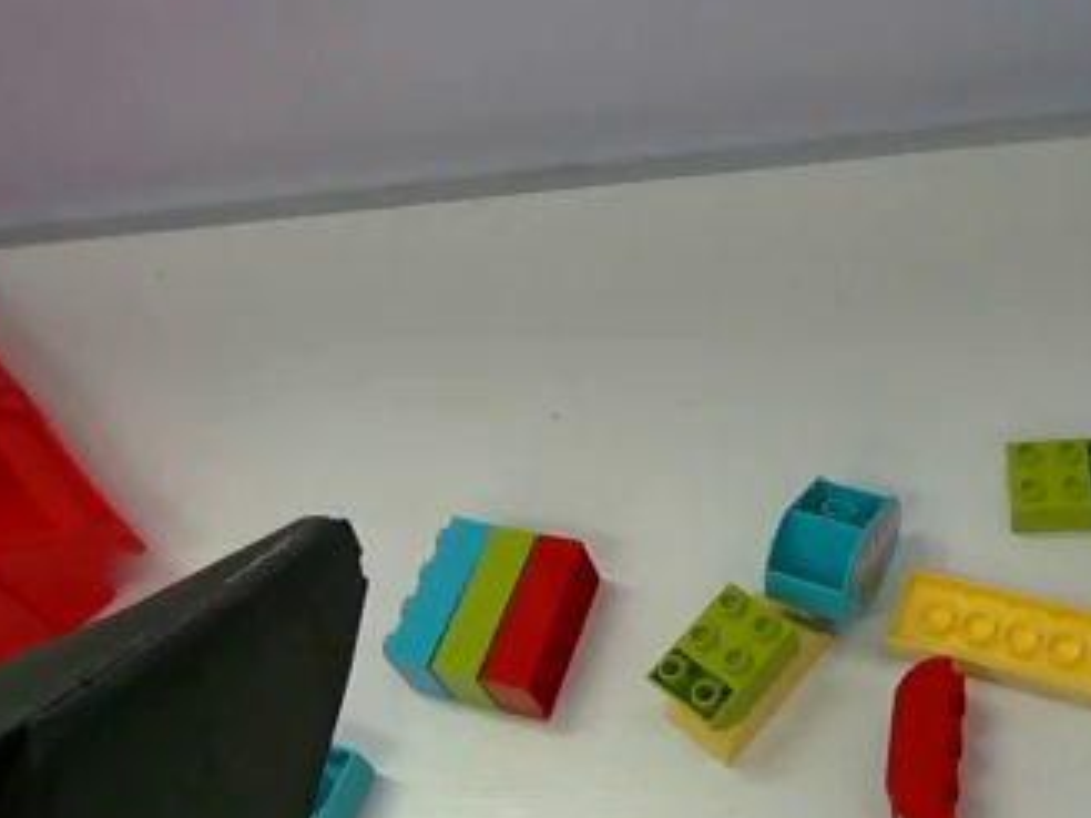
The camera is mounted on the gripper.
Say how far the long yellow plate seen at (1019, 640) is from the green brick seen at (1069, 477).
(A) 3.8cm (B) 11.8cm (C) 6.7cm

C

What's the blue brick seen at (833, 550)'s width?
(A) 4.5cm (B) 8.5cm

A

